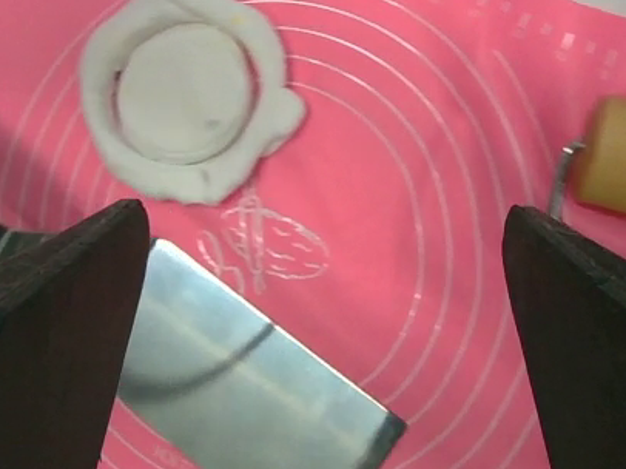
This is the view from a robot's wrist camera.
Q: If this photo were mirrored side-to-side, on which side of centre would the dough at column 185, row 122 be: right or left?
A: right
Q: If this photo were printed across a two-page spread, which page would the dough be on, left or right?
A: left
